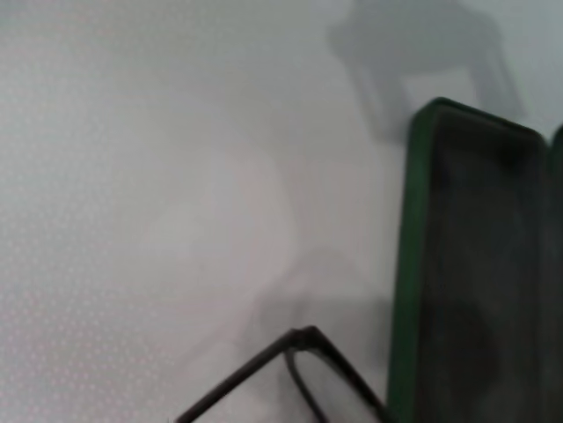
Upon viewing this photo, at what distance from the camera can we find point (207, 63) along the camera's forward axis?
203 mm

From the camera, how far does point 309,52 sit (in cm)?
22.0

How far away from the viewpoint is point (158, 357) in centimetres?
17.7

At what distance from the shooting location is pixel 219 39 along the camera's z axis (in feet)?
0.68

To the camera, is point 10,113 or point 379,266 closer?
point 10,113

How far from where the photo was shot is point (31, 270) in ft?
0.55

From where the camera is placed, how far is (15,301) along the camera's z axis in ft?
0.54

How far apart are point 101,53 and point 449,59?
15.5cm

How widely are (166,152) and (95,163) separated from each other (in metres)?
0.02

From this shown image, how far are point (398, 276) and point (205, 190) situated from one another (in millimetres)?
87

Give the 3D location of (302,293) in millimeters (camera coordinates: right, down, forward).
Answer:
(6, 30, 201)

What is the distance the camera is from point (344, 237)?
0.21 metres

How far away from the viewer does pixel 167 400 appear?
176mm

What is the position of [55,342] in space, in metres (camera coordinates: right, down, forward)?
(-0.072, 0.040, 0.167)

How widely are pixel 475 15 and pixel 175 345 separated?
0.21 metres

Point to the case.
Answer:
[406,265]

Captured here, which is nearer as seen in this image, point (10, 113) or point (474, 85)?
point (10, 113)

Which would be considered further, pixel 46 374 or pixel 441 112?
pixel 441 112
